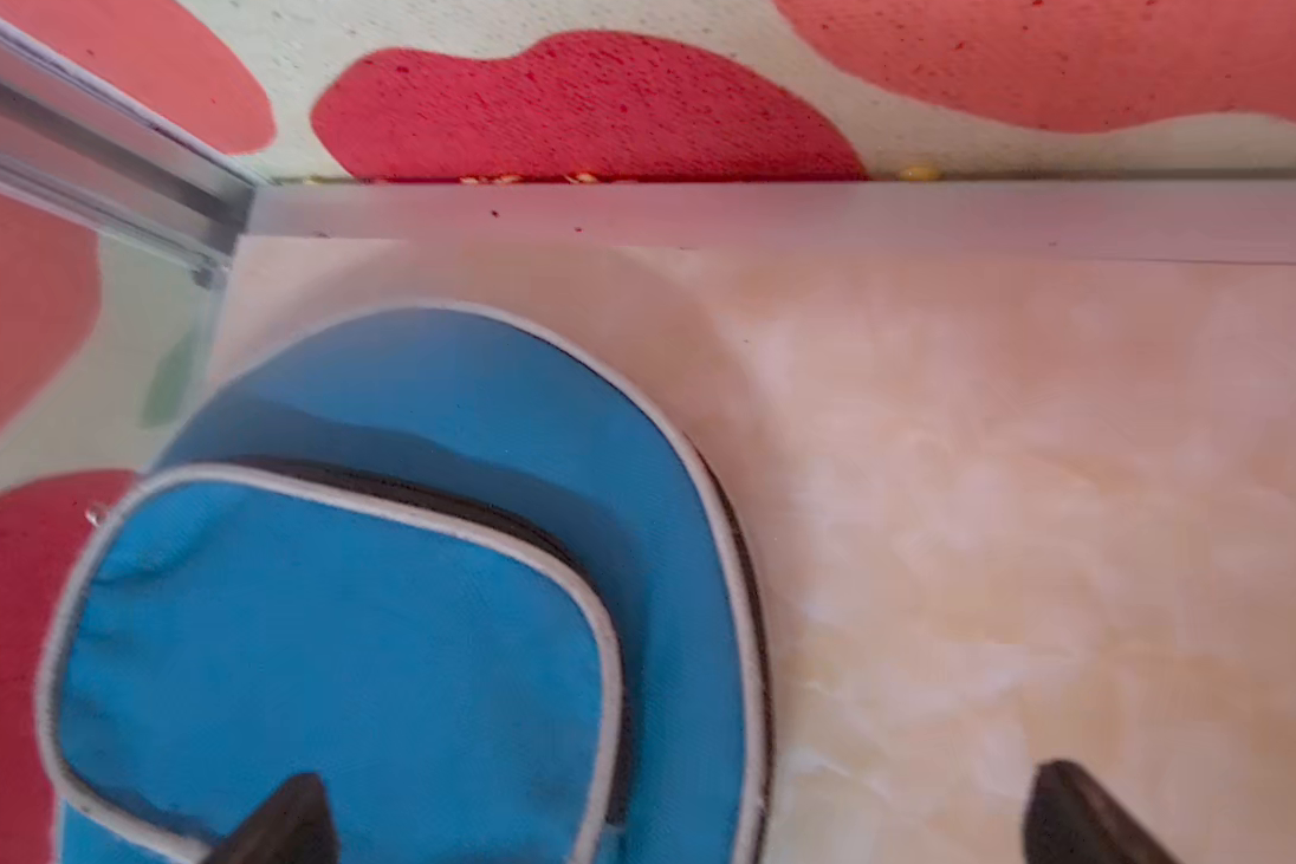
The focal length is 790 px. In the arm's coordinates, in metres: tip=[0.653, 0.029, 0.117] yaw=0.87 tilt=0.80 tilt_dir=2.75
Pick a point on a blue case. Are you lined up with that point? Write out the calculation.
Blue case: at (408, 643)
Where the gripper would land if it went straight down: (798, 710)
Error right in the picture ≈ -0.078 m
Error up in the picture ≈ 0.014 m
Picture right, in the arm's axes = (cos(yaw), sin(yaw)) = (cos(0.87), sin(0.87)) = (0.645, 0.764)
Picture up, in the arm's axes = (-sin(yaw), cos(yaw)) = (-0.764, 0.645)
Move = error right × picture right + error up × picture up = -0.078 × (0.645, 0.764) + 0.014 × (-0.764, 0.645) = (-0.061, -0.051) m
Target = tip + move = (0.653, 0.029) + (-0.061, -0.051) = (0.592, -0.022) m
Distance to move = √((-0.061)² + (-0.051)²) = 0.080 m
Lined up (within 0.02 m)? 0.080 ≥ 0.02, so no
